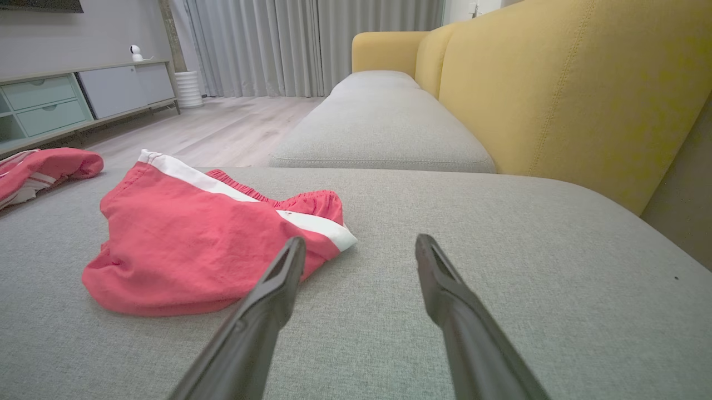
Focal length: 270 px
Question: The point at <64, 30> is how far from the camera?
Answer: Looks like 74.1 inches.

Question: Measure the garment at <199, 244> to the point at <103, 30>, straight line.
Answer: approx 128.5 inches

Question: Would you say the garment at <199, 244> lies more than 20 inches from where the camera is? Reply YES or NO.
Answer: NO

